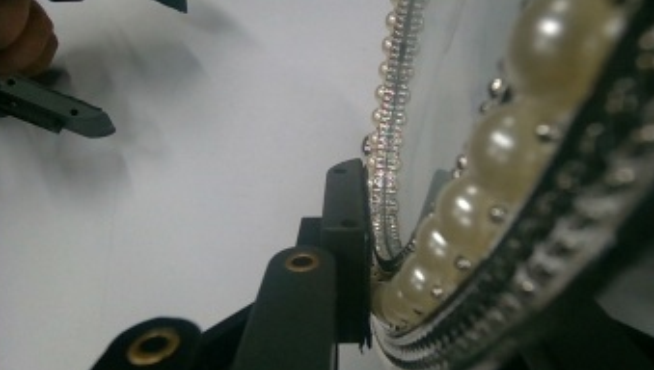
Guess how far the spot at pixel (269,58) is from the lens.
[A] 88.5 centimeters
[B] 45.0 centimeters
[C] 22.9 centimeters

C

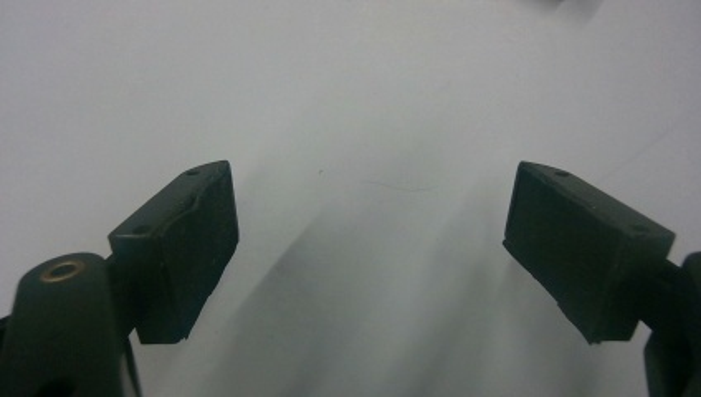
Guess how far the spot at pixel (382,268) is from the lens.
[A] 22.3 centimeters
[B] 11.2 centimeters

B

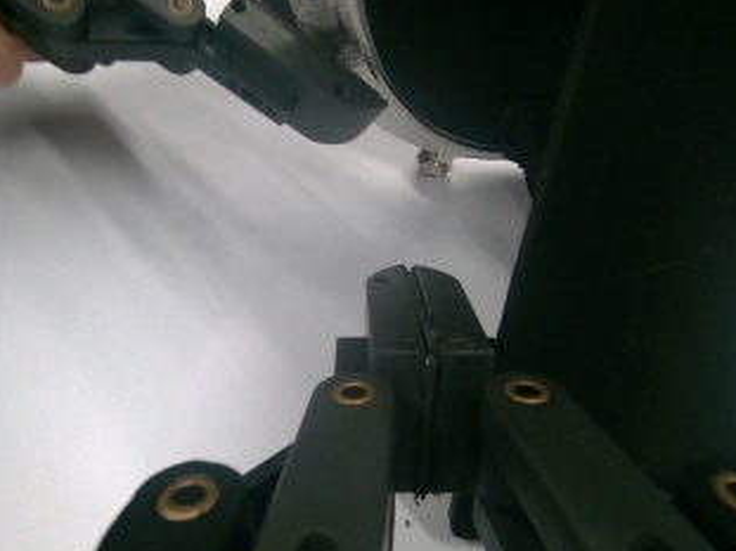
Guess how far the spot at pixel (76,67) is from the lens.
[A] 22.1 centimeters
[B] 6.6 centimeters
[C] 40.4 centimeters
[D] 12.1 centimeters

D

